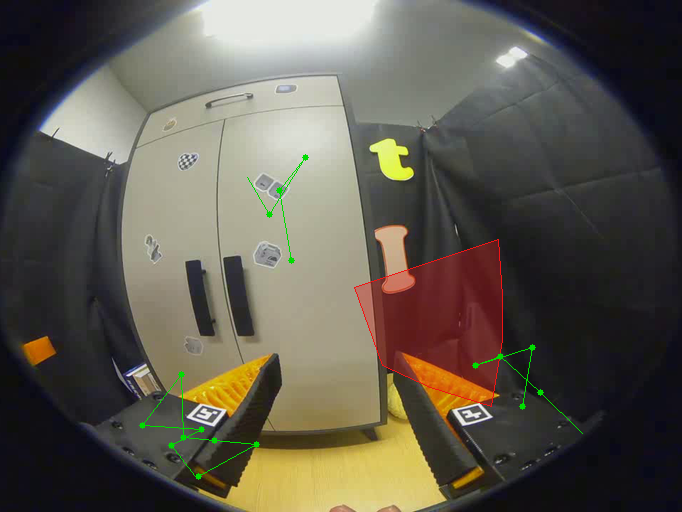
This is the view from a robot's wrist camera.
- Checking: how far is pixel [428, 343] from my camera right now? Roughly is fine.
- Depth: 35 inches.
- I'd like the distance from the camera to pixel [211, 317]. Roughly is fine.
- The camera is 13 inches from pixel [211, 317].
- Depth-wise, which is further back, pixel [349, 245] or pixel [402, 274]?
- It's pixel [402, 274].
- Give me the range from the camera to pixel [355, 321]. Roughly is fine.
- It's roughly 14 inches from the lens.
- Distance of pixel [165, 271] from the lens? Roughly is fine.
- 13 inches.
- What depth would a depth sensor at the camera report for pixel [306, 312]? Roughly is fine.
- That's 14 inches.
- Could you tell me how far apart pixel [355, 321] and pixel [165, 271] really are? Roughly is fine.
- Around 14 inches.
